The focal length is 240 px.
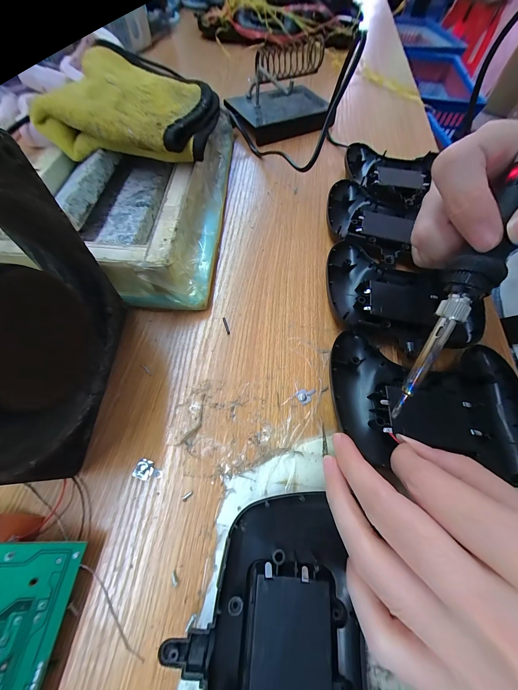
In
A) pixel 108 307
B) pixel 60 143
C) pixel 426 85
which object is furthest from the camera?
pixel 426 85

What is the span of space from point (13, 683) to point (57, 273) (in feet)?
0.633

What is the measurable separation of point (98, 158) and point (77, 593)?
29.5cm

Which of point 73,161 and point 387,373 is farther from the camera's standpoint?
point 73,161

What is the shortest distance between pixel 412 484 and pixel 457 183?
0.130 m

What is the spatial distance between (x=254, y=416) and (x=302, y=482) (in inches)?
1.92

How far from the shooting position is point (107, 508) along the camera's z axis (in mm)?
138

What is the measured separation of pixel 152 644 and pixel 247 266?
0.793 ft

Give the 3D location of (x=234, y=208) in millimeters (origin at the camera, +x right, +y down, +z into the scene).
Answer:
(-25, -143, 254)

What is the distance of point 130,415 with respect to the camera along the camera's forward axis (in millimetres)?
160

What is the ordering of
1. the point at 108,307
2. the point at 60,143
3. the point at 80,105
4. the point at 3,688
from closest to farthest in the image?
the point at 3,688, the point at 108,307, the point at 80,105, the point at 60,143

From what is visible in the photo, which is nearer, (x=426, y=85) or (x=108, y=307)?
(x=108, y=307)

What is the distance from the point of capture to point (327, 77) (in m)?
0.427

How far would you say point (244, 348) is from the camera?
185mm

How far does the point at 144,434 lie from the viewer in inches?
6.10

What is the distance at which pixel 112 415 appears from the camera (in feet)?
0.525

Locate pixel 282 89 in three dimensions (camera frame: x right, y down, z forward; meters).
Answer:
(0.032, -0.342, 0.325)

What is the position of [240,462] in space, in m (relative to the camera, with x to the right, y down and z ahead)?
(-0.012, 0.073, 0.150)

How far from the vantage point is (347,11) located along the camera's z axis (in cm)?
53.0

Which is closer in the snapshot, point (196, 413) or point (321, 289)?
point (196, 413)

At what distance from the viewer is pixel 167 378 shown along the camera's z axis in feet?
0.565

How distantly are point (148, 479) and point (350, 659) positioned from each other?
0.419 ft

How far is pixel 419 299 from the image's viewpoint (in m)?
0.198
